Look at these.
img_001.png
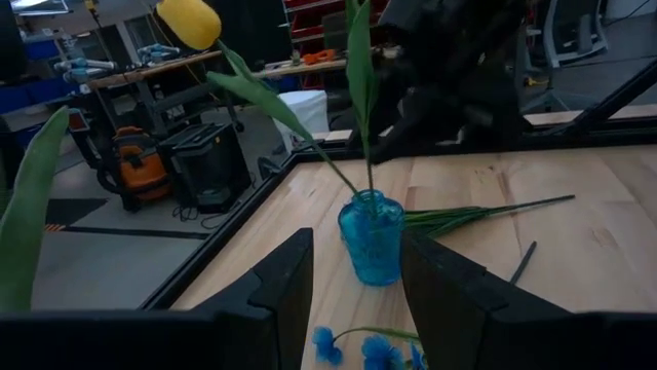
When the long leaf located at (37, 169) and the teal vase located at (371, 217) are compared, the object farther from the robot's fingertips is the teal vase.
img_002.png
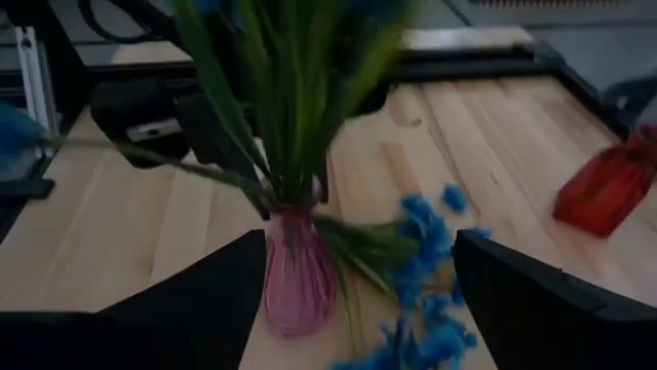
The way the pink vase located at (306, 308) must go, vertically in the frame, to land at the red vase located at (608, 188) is up.
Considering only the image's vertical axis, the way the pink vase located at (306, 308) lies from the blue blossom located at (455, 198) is down.
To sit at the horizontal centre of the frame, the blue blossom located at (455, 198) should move left.
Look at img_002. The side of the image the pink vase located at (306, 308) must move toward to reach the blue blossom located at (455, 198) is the right.
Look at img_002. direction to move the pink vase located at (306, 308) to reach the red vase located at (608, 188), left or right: right
